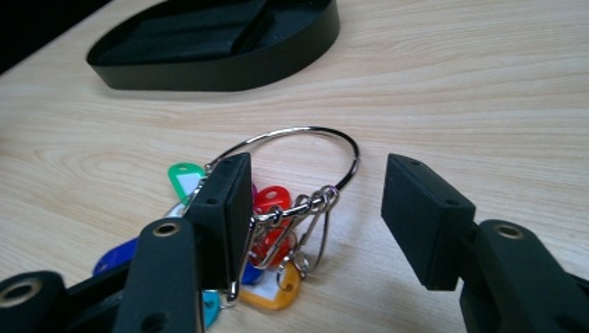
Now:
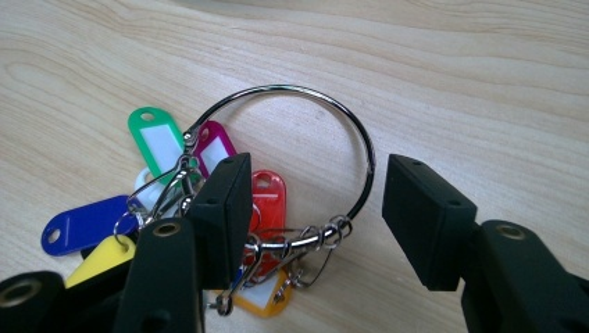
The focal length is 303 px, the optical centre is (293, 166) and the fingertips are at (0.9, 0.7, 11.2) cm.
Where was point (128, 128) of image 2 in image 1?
[169, 180]
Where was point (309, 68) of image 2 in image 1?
[306, 116]
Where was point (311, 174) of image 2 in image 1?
[314, 184]
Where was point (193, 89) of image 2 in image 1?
[219, 148]
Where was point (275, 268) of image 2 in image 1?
[282, 262]
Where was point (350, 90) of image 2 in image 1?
[340, 122]
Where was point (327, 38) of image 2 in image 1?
[318, 95]
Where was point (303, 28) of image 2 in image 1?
[300, 94]
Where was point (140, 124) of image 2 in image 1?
[177, 172]
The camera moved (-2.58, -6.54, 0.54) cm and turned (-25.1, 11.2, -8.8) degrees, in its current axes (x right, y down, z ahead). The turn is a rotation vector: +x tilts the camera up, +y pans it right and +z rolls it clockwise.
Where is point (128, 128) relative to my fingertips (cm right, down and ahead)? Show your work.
In image 1: (169, 180)
Lens distortion: small
With the camera's turn undone = (169, 180) rotated by (25.1, -11.2, 8.8) degrees = (85, 4)
Disparity in y = 4 − 128 = -124 px
Pixels from centre = 4 − 166 = -162 px
Depth = (focal length × move down − pixels from centre × move ahead) ÷ disparity = (303 × (-6.54) − (-162) × 0.54) ÷ (-124) = (-1981.62 − (-87.48)) ÷ (-124) = -1894.14 ÷ (-124) = 15.3 cm
Right of the camera = (x − centre x) × depth ÷ focal length = (128 − 293) × 15.3 ÷ 303 = -8.3 cm
Down from the camera = (y − centre y) × depth ÷ focal length = (128 − 166) × 15.3 ÷ 303 = -1.9 cm
Offset = (right, down, depth) − fingertips = (-8.3, -1.9, 15.3) − (0.9, 0.7, 11.2) = (-9.2, -2.6, 4.1) cm
Would the fingertips close on that exact spot? no
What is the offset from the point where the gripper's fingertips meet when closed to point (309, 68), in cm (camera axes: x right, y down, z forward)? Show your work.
In image 1: (306, 116)
Lens distortion: small
With the camera's turn undone = (306, 116) rotated by (25.1, -11.2, 8.8) degrees = (263, -45)
Disparity in y = -45 − 68 = -113 px
Pixels from centre = -45 − 166 = -211 px
Depth = (focal length × move down − pixels from centre × move ahead) ÷ disparity = (303 × (-6.54) − (-211) × 0.54) ÷ (-113) = (-1981.62 − (-113.94)) ÷ (-113) = -1867.68 ÷ (-113) = 16.5 cm
Right of the camera = (x − centre x) × depth ÷ focal length = (309 − 293) × 16.5 ÷ 303 = 0.9 cm
Down from the camera = (y − centre y) × depth ÷ focal length = (68 − 166) × 16.5 ÷ 303 = -5.3 cm
Offset = (right, down, depth) − fingertips = (0.9, -5.3, 16.5) − (0.9, 0.7, 11.2) = (0.0, -6.0, 5.3) cm
Would the fingertips close on that exact spot? no
